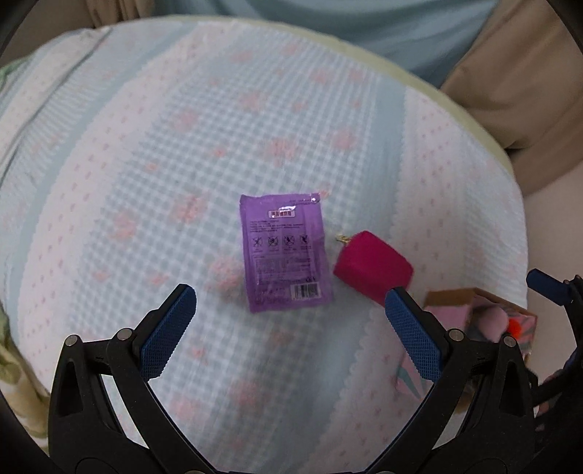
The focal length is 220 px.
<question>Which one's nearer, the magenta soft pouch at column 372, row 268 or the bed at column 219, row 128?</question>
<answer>That's the magenta soft pouch.</answer>
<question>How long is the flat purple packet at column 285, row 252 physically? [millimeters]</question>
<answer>Roughly 144 millimeters at its longest.</answer>
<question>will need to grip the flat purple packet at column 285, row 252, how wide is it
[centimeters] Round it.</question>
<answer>Roughly 10 centimeters.</answer>
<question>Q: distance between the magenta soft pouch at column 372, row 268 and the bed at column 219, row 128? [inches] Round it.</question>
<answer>~11 inches</answer>
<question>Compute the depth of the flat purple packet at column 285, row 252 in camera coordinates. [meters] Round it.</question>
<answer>About 0.27 meters from the camera.</answer>
